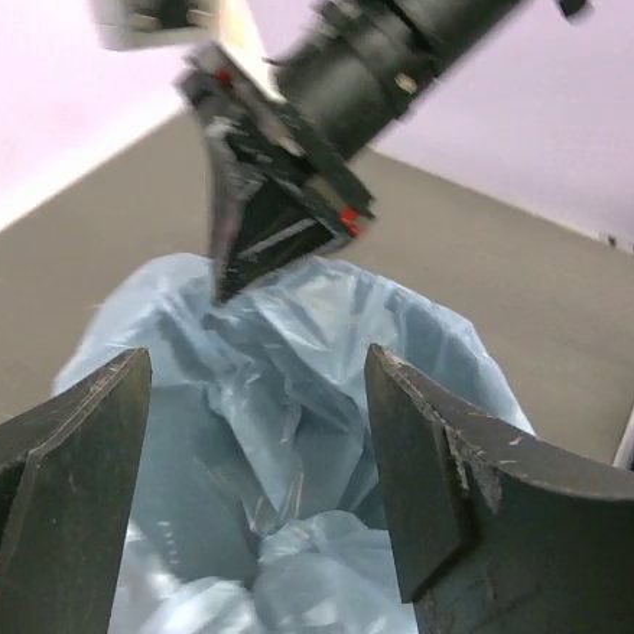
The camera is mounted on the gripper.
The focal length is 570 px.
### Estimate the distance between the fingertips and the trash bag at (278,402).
222 mm.

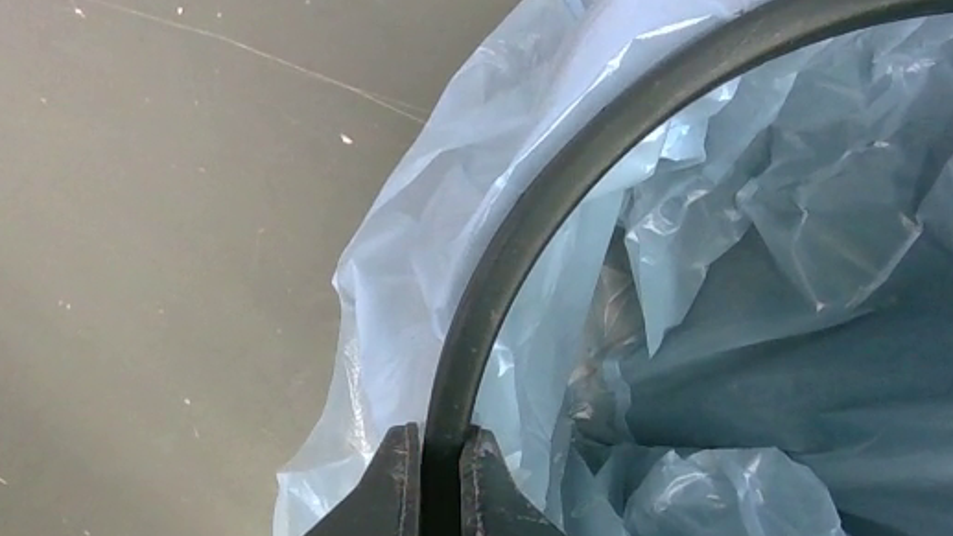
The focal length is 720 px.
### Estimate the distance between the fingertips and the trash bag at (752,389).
189 mm.

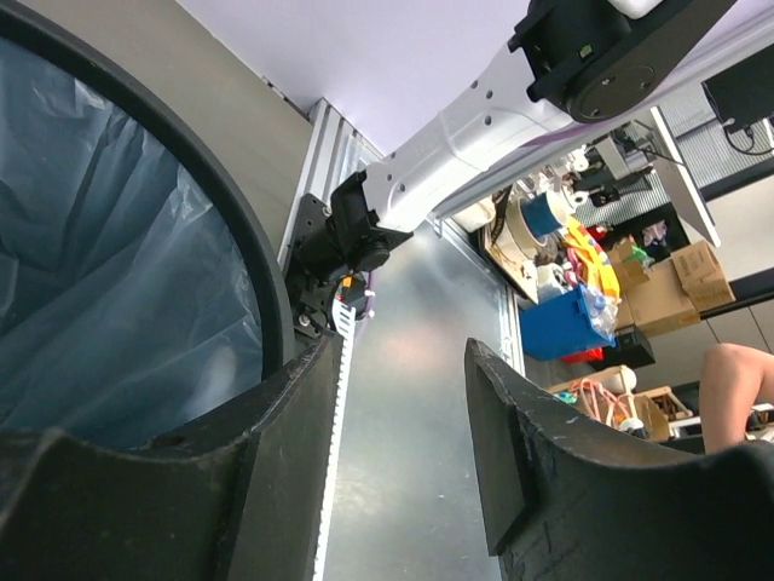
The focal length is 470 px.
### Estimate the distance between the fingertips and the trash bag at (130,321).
123 mm.

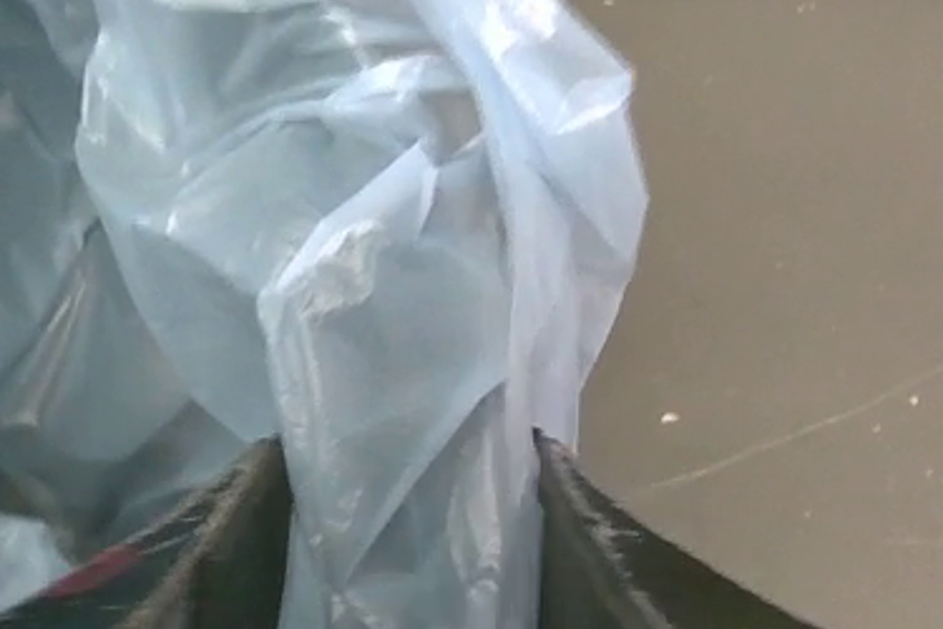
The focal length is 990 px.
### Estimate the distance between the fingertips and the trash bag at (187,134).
59 mm.

